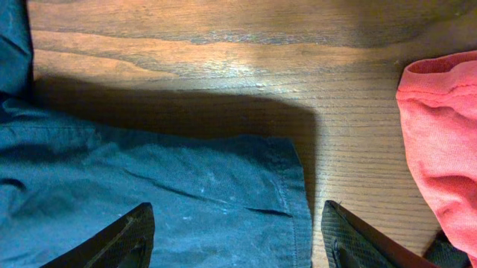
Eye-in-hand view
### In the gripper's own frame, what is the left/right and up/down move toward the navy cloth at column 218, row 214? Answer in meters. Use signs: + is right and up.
[-0.014, -0.063]

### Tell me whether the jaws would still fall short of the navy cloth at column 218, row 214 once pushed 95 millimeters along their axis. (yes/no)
No

